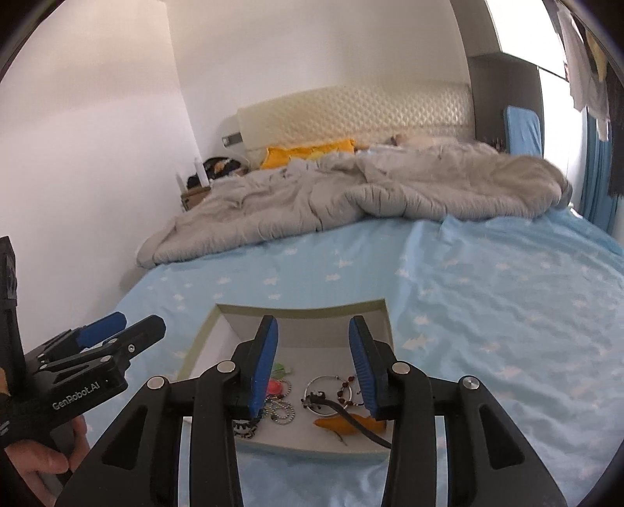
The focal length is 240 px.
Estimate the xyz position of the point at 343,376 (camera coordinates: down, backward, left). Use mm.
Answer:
(164, -307, -47)

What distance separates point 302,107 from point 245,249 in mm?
1235

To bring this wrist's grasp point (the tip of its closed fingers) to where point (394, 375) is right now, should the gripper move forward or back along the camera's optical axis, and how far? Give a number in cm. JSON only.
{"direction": "back", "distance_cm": 5.6}

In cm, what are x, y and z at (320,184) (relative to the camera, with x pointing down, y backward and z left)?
(-24.7, -75.6, -3.7)

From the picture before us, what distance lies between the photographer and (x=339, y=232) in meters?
0.629

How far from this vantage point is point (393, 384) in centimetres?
7.2

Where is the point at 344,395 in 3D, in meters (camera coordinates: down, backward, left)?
(0.181, -0.283, -0.046)

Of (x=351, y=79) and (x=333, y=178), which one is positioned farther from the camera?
(x=351, y=79)

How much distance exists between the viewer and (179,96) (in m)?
1.384

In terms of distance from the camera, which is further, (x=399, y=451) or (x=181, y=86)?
(x=181, y=86)

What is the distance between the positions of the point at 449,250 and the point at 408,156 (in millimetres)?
738

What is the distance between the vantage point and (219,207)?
0.890 m

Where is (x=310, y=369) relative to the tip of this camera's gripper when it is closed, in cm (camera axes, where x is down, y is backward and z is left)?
(12.5, -19.8, 0.0)

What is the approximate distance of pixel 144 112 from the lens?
1.063m

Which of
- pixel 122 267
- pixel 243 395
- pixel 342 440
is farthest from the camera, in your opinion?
pixel 122 267

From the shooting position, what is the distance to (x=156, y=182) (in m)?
1.270

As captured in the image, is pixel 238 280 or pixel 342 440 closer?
pixel 342 440

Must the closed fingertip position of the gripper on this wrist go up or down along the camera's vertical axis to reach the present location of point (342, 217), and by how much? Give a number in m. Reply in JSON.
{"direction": "up", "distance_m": 0.151}

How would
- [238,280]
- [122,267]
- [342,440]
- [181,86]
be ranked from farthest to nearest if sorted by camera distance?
[181,86], [122,267], [238,280], [342,440]

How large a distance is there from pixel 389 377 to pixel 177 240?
84.8 centimetres

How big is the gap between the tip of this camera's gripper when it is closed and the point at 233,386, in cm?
6.7

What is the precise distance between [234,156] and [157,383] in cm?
194.1

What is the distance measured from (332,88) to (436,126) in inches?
29.53

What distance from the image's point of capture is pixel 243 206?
834 millimetres

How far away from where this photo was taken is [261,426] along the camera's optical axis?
26.4 cm

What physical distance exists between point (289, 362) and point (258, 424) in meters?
0.110

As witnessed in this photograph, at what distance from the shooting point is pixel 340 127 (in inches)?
55.78
